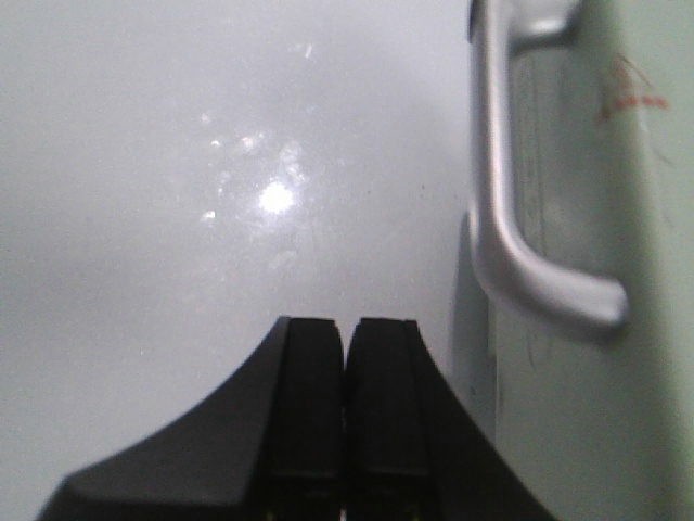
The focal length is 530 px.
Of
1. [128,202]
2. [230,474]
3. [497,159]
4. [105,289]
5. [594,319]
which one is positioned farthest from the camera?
[128,202]

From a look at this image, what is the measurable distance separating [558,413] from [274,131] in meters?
0.305

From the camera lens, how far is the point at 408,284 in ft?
1.267

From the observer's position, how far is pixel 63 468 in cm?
30.8

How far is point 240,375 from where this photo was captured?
0.294 feet

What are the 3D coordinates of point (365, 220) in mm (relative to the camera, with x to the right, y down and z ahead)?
(14, -12, 402)

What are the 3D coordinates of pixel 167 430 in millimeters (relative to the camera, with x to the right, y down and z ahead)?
(-25, 27, 75)

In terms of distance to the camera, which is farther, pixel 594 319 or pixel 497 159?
pixel 497 159

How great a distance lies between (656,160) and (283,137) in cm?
31.1

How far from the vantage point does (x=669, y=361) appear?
130 millimetres

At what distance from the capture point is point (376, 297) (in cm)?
37.8

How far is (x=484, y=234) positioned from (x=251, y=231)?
250 mm

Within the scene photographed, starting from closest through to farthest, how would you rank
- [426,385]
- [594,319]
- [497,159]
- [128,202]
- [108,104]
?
[426,385], [594,319], [497,159], [128,202], [108,104]

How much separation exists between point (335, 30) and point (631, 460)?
42.5cm

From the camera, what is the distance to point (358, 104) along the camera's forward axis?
0.447 meters

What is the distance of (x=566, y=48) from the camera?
8.09 inches

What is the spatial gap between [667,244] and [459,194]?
0.940ft

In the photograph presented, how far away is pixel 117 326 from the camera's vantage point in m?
0.345

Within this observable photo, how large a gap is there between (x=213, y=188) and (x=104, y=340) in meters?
0.128

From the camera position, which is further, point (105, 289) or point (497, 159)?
point (105, 289)

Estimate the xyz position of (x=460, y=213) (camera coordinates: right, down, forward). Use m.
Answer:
(0.088, -0.018, 0.418)

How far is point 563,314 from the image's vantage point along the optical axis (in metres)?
0.150

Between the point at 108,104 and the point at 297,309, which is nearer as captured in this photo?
the point at 297,309
